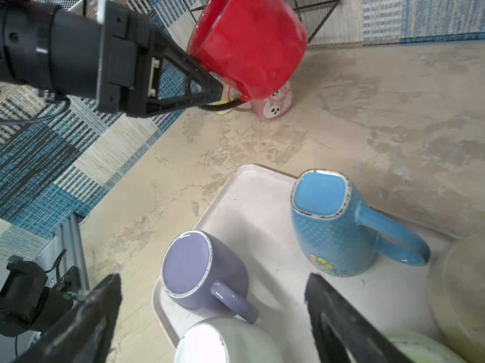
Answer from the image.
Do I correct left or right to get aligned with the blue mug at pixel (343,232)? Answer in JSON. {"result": "right"}
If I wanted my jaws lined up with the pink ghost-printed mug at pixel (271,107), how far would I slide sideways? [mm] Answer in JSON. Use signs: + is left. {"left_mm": -118}
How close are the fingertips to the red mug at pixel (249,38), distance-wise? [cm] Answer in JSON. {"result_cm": 17.0}
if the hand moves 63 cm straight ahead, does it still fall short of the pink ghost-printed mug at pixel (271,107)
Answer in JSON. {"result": false}
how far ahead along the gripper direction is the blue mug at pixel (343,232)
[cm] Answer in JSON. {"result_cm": 8.4}
